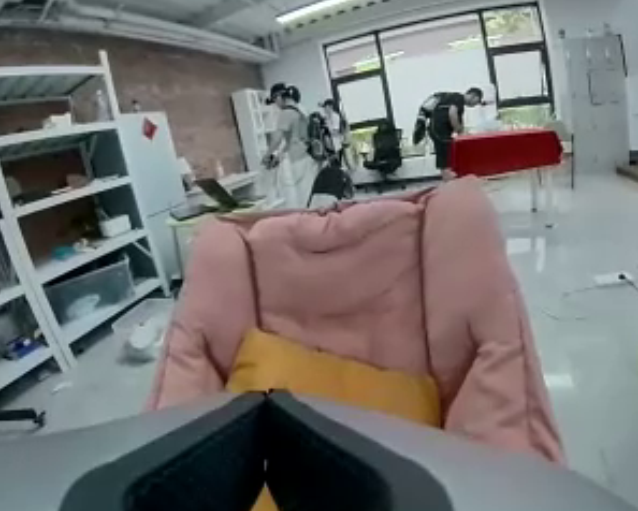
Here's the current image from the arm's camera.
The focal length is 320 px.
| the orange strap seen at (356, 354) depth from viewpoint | No orange strap in this image |
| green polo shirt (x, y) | Not in view |
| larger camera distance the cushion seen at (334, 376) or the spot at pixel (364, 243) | The spot at pixel (364, 243) |
